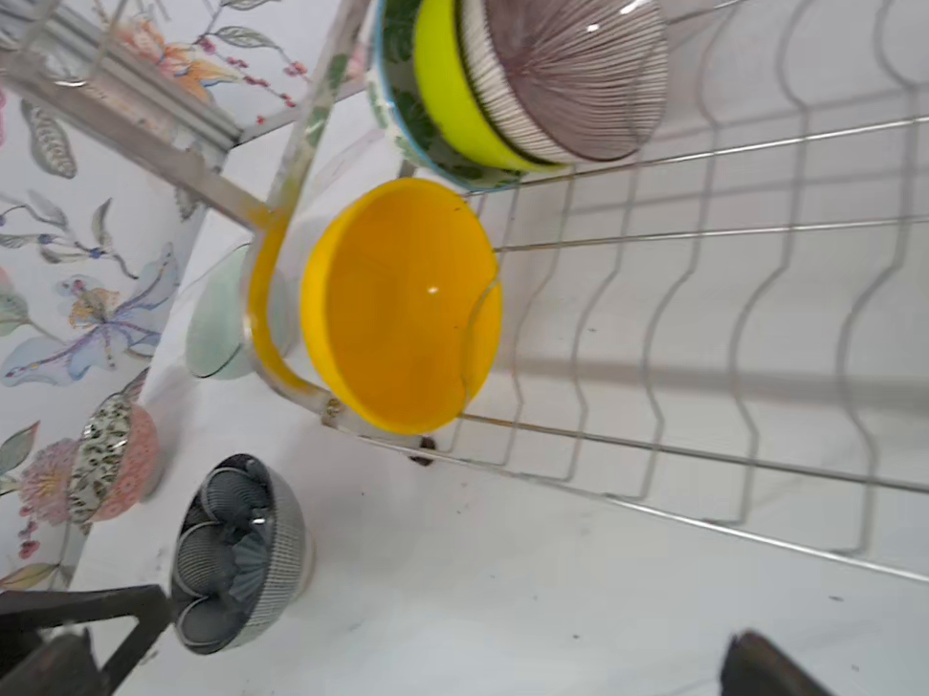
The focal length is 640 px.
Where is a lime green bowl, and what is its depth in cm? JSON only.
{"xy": [445, 90], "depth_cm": 28.9}
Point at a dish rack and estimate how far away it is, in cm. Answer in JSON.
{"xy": [694, 389], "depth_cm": 29.5}
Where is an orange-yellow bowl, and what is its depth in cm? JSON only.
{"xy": [400, 281], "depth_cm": 31.6}
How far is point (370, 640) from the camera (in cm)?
37.4
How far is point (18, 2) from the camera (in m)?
0.712
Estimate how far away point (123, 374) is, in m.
0.800
